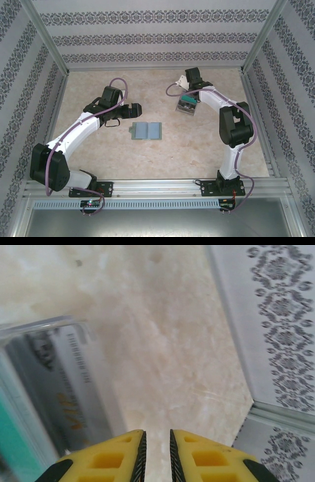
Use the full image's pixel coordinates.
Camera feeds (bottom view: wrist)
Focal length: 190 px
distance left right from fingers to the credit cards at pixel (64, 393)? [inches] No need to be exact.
It's 2 inches to the left.
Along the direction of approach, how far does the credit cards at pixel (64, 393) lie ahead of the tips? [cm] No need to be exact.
2 centimetres along the approach axis.
